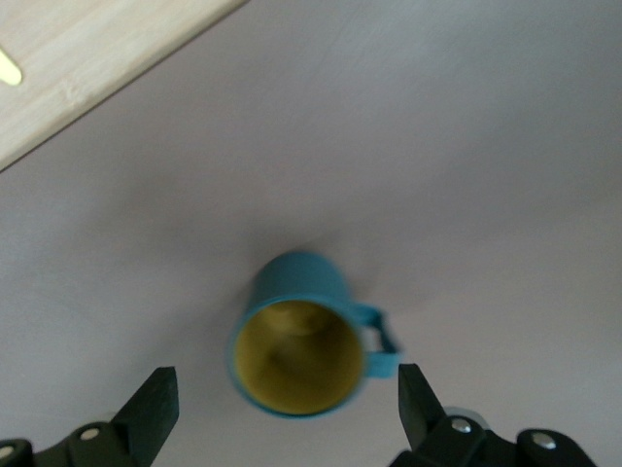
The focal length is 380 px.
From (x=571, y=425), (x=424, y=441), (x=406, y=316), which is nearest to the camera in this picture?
(x=424, y=441)

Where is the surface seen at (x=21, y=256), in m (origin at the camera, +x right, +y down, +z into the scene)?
(-0.221, 0.016, 0.282)

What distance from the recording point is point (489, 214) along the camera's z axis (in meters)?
0.284

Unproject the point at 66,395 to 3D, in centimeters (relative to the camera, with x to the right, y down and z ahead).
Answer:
(-20.8, 13.5, 31.4)

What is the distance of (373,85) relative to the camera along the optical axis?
0.259m

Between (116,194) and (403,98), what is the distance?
8.55 inches

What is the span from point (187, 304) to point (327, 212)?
0.132 meters

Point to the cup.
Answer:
(302, 341)

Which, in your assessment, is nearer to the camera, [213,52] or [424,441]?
[424,441]

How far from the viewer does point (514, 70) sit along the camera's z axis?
25.7cm

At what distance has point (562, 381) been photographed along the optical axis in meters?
0.320

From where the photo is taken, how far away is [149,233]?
0.923 feet

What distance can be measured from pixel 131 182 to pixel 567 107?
1.036 ft

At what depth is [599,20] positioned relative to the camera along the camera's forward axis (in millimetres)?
250

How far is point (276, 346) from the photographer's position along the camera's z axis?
28.8cm

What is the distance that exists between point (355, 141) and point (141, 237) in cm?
17.4

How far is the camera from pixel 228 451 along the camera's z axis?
0.331 meters

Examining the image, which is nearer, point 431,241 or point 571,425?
point 431,241
